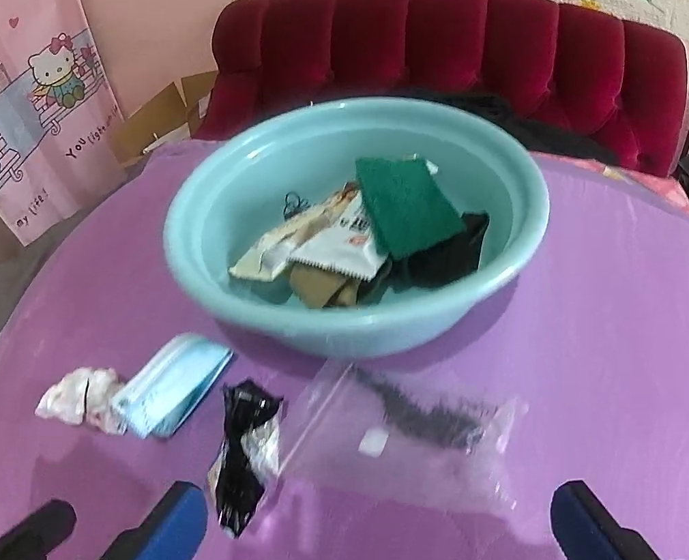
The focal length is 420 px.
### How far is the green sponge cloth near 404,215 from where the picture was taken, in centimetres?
approximately 28.9 cm

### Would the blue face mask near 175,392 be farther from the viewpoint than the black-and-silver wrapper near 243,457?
yes

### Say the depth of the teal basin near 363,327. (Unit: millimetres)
approximately 198 mm

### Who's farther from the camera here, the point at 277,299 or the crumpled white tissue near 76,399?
the point at 277,299

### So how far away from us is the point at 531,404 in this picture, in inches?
approximately 9.8 in

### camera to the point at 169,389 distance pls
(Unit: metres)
approximately 0.261 m

